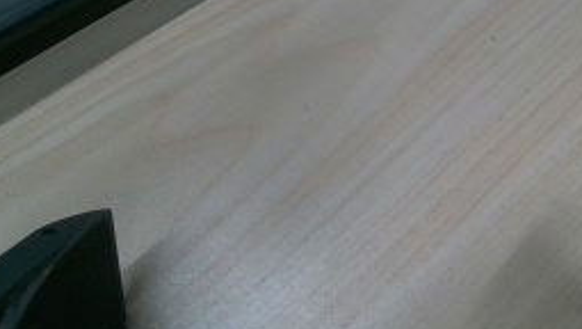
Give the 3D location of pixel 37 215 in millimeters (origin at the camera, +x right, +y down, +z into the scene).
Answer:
(-61, 13, 122)

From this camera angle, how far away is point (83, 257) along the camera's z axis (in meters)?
0.08

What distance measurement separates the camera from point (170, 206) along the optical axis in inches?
4.98

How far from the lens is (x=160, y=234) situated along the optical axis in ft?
0.40

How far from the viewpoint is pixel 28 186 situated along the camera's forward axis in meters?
0.13

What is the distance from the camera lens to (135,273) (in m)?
0.11

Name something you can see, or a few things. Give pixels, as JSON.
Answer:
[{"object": "bench", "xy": [375, 149]}]

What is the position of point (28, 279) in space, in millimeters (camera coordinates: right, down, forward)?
(-36, 16, 69)

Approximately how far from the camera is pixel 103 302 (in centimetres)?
8.8

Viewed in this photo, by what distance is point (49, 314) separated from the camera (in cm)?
7.1

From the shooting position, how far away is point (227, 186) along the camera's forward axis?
12.8 centimetres
